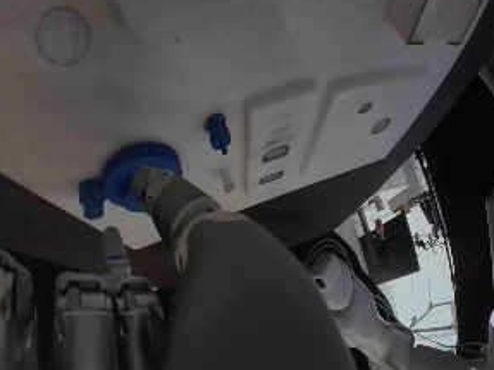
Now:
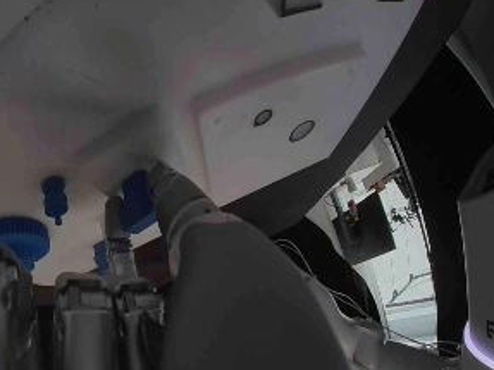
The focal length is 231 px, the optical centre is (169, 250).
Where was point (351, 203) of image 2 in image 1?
[379, 222]
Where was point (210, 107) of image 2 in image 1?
[340, 92]
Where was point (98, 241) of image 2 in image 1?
hidden
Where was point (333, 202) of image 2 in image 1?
[360, 220]
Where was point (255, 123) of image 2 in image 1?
[357, 113]
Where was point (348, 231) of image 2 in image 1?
[374, 250]
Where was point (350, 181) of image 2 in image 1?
[378, 200]
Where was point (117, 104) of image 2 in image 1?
[294, 69]
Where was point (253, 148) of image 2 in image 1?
[346, 135]
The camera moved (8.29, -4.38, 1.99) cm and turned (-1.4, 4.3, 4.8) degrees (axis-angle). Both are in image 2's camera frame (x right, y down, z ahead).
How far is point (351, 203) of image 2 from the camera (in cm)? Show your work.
In image 1: (379, 222)
Lens distortion: too large to triangulate
Estimated depth: about 126.8 cm
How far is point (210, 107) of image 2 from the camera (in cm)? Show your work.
In image 1: (340, 92)
Lens distortion: too large to triangulate
Estimated depth: about 11.0 cm
